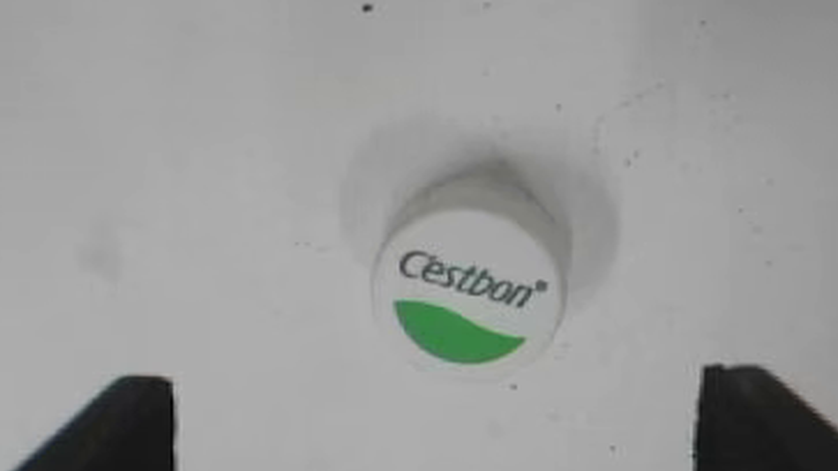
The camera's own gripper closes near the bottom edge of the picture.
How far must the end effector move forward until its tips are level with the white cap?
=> About 6.3 centimeters, forward only.
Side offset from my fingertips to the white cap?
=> From here, 0.7 centimeters right.
